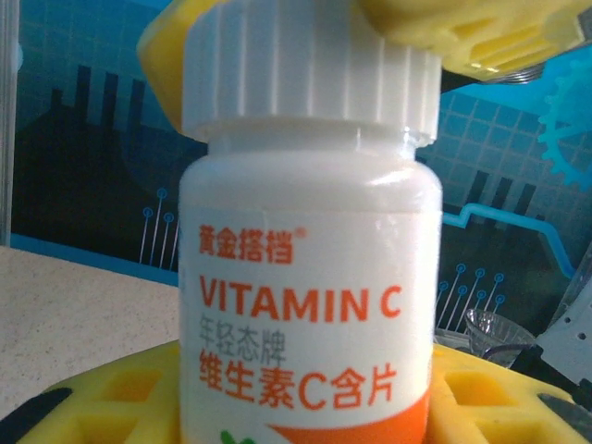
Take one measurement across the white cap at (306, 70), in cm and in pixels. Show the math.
Real size: about 4.2 cm
Edge pixels: (184, 69), (440, 73)
Size in the image = sqrt((440 - 184)^2 + (73 - 69)^2) = 256 px
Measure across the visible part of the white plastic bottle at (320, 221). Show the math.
Real size: about 4.3 cm
Edge pixels: (180, 221), (440, 221)
Size in the image = 440 - 180 = 260 px
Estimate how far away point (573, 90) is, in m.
0.558
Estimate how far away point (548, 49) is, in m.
0.061
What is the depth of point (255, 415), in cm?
5.1
